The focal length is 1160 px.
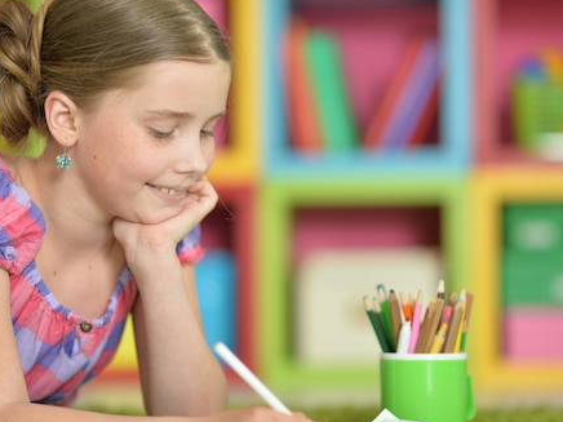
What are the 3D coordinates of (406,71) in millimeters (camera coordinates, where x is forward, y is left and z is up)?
(2602, -279, 313)

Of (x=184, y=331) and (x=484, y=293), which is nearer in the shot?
(x=184, y=331)

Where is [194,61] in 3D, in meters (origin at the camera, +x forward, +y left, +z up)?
(1.09, 0.08, 0.14)

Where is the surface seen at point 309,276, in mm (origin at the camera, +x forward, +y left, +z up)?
(2542, -61, -144)

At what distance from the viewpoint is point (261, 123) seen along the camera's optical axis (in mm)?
2582

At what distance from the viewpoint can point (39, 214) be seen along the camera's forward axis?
3.76 feet

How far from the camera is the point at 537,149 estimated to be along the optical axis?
2561mm

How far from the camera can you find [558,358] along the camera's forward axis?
253cm

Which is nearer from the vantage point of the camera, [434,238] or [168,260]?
[168,260]

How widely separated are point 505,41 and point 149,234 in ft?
6.01

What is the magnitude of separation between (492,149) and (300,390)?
2.21 feet

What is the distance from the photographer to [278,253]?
8.37 ft

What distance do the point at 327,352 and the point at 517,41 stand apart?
0.91m

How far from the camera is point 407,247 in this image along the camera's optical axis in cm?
282

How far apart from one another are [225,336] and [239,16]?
0.72 meters

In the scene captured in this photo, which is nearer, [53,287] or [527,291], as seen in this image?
[53,287]

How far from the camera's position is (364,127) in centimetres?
281

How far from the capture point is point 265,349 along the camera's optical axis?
2519mm

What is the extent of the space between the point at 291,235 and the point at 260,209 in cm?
31

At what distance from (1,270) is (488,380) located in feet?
5.19

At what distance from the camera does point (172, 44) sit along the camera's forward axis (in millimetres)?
1091
